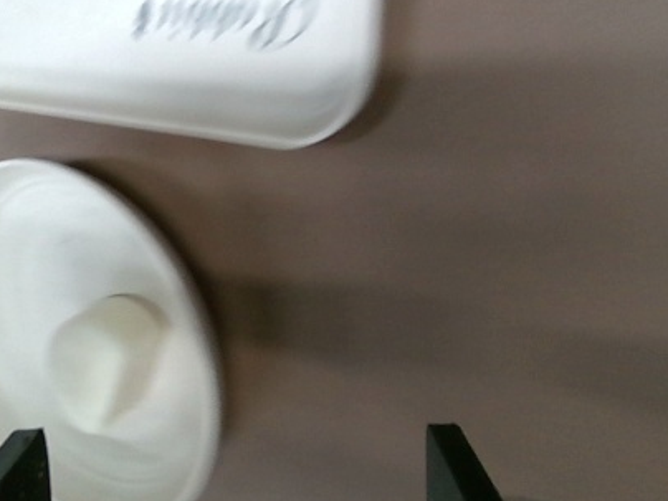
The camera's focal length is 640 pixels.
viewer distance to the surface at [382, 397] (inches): 10.5
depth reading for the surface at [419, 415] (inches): 10.3
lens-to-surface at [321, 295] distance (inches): 10.5
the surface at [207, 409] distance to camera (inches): 11.4
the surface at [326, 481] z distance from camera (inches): 11.6
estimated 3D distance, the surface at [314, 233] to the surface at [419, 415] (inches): 3.3
